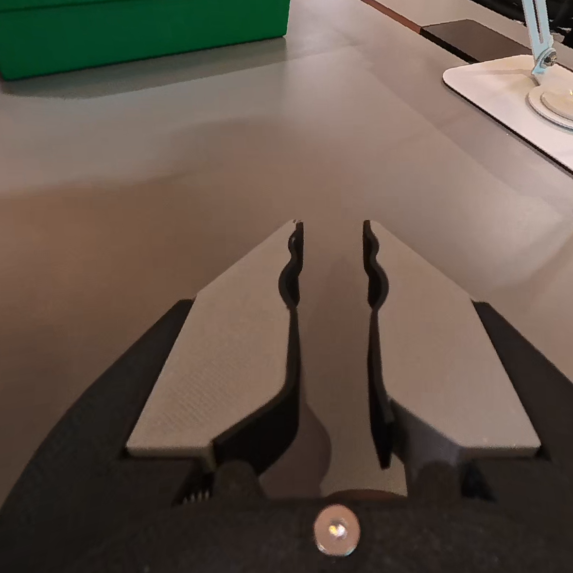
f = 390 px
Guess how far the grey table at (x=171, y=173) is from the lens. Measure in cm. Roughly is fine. Maybe 27 centimetres.
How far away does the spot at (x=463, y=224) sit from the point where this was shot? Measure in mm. Maybe 251 millimetres.
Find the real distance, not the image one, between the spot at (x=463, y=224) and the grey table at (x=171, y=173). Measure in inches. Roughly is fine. About 8 inches apart.
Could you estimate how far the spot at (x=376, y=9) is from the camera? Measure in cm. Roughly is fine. Estimated at 48 centimetres.
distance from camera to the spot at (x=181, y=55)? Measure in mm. Its depth is about 379 millimetres.
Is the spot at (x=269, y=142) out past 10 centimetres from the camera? Yes.
